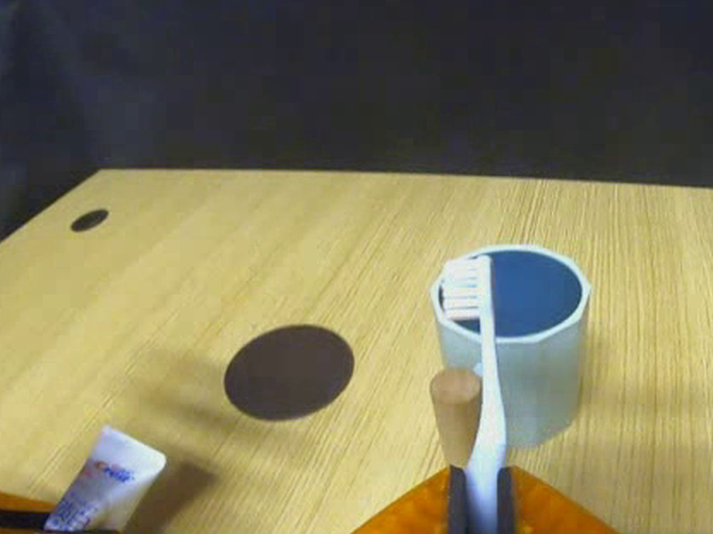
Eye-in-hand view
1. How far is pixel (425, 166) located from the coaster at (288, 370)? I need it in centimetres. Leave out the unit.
28.7
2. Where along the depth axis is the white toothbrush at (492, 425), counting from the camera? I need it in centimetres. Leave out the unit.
14.9
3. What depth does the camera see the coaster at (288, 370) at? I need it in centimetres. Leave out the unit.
36.1
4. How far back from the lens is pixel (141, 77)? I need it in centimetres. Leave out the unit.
58.5
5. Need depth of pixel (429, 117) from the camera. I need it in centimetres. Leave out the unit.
48.8
